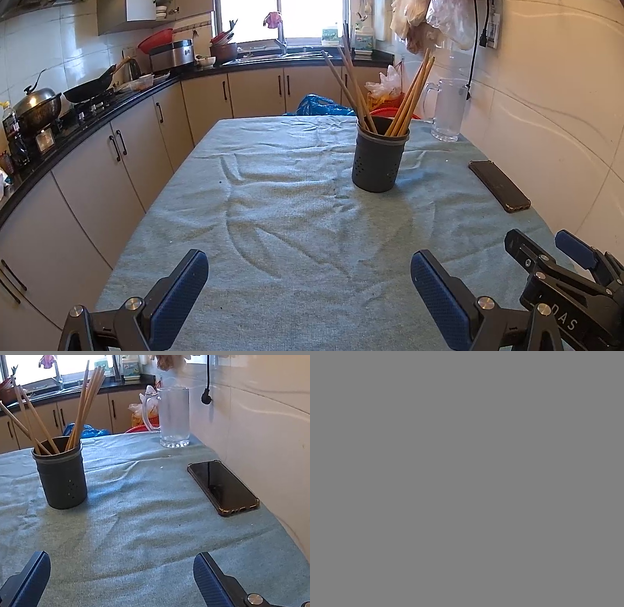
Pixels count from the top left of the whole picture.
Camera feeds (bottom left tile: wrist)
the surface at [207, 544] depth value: 266 mm
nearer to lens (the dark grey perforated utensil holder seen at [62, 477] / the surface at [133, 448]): The dark grey perforated utensil holder seen at [62, 477]
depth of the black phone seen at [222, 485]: 369 mm
